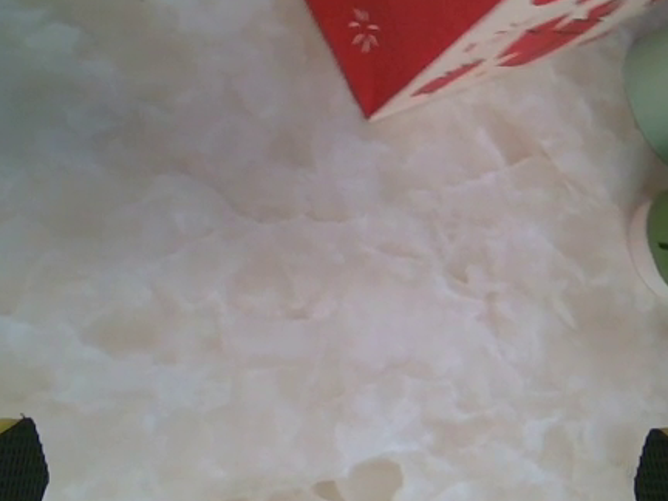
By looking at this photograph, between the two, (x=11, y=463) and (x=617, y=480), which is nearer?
(x=11, y=463)

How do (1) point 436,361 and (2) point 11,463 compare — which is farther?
(1) point 436,361

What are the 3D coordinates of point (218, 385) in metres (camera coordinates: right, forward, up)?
(-0.043, 0.232, -0.051)

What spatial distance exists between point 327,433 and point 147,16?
0.19 metres

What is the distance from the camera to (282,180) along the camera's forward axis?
264 millimetres

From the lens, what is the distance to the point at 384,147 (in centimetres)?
29.1

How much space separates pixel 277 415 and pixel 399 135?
14.4 centimetres

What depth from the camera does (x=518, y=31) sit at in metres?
0.25

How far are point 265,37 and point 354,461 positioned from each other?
18.9 cm

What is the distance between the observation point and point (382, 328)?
0.27m

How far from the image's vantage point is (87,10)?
9.57 inches

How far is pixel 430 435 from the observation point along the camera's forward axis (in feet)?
0.87

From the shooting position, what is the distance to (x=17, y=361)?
0.672 feet

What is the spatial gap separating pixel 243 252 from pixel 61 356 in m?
0.08

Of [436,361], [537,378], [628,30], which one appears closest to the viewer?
[436,361]

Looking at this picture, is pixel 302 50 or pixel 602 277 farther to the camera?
pixel 602 277

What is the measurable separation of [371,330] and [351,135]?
0.298ft

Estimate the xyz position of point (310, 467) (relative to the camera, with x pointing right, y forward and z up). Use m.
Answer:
(-0.009, 0.240, -0.085)

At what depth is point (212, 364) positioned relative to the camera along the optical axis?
0.23 metres

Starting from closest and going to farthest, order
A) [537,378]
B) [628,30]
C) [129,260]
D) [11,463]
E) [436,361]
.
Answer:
[11,463] < [129,260] < [436,361] < [537,378] < [628,30]

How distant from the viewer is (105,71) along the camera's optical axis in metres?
0.24

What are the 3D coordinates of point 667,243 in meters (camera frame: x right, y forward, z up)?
(0.178, 0.321, 0.004)

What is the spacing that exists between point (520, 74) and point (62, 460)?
29.6 cm
